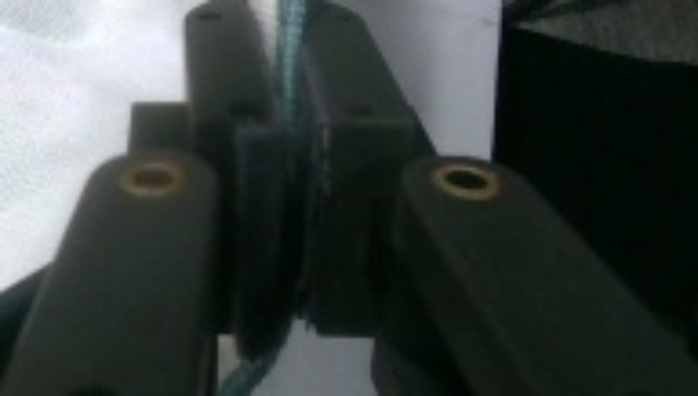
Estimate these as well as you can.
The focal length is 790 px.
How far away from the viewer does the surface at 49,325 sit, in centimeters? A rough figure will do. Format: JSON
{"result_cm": 6}
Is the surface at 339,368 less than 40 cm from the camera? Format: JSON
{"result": true}
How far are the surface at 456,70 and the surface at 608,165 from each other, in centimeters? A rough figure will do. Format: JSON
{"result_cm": 15}
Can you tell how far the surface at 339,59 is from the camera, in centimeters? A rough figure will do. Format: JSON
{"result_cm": 10}
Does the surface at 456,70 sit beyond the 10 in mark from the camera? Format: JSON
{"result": false}
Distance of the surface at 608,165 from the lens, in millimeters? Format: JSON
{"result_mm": 334}
